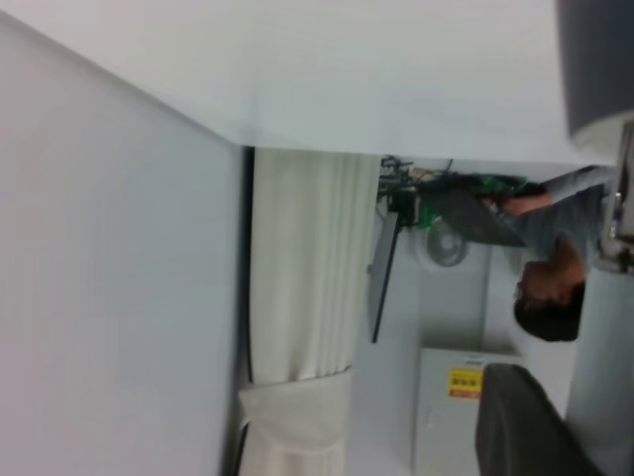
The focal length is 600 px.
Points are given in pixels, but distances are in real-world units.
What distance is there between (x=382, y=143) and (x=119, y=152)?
31.3 cm

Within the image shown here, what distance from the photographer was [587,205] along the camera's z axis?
2.443 metres

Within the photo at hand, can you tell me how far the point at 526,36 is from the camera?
32.2cm

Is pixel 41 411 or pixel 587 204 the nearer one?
pixel 41 411

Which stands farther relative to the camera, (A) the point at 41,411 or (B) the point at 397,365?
(B) the point at 397,365

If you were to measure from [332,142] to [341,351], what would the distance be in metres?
0.424

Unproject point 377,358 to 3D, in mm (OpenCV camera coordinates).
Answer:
(361, 630, 3291)

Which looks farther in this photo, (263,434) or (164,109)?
(263,434)

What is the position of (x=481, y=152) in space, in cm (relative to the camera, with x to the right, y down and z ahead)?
(19.5, -10.5, 69.5)

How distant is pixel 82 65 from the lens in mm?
419

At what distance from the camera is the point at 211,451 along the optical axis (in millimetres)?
896

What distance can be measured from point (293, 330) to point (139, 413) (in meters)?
0.403

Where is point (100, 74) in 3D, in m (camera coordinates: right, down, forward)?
(-0.155, -0.123, 0.445)

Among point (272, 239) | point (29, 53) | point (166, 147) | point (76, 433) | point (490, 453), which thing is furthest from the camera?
point (272, 239)

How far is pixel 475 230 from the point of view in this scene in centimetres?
236.4

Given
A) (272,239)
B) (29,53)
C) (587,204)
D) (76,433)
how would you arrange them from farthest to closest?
(587,204) → (272,239) → (76,433) → (29,53)

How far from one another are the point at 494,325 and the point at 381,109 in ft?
9.255

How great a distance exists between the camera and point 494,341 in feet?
10.267

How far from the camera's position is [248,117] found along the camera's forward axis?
1.993 feet

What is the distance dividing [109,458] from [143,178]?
0.251 meters

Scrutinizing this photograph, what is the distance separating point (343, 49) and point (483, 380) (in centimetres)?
28.3

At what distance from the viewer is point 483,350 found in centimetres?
316.0

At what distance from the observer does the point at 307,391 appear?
3.255 ft
